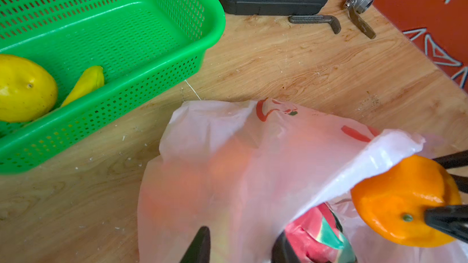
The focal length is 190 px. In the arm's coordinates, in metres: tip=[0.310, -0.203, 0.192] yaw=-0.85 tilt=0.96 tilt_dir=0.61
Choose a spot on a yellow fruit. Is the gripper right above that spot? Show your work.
Yellow fruit: pixel (16, 81)
Spot straight below the gripper: (216, 235)
Error right in the image ≈ -0.235 m
Error up in the image ≈ 0.146 m
Image right, in the arm's axes = (cos(yaw), sin(yaw)) = (cos(-0.85), sin(-0.85)) = (0.660, -0.751)
Image up, in the arm's axes = (-sin(yaw), cos(yaw)) = (0.751, 0.660)
Move = error right * image right + error up * image up = -0.235 * (0.660, -0.751) + 0.146 * (0.751, 0.660) = (-0.045, 0.273) m
Goal = tip + move = (0.310, -0.203) + (-0.045, 0.273) = (0.265, 0.070) m
Length of the move = sqrt((-0.045)^2 + 0.273^2) = 0.277 m
Lined up (within 0.02 m)? 0.277 >= 0.02, so no
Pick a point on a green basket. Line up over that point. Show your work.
Green basket: pixel (134, 18)
Spot straight below the gripper: (216, 235)
Error right in the image ≈ -0.172 m
Error up in the image ≈ 0.344 m
Image right, in the arm's axes = (cos(yaw), sin(yaw)) = (cos(-0.85), sin(-0.85)) = (0.660, -0.751)
Image up, in the arm's axes = (-sin(yaw), cos(yaw)) = (0.751, 0.660)
Move = error right * image right + error up * image up = -0.172 * (0.660, -0.751) + 0.344 * (0.751, 0.660) = (0.145, 0.356) m
Goal = tip + move = (0.310, -0.203) + (0.145, 0.356) = (0.455, 0.153) m
Length of the move = sqrt(0.145^2 + 0.356^2) = 0.384 m
Lined up before the move (within 0.02 m)? 0.384 >= 0.02, so no
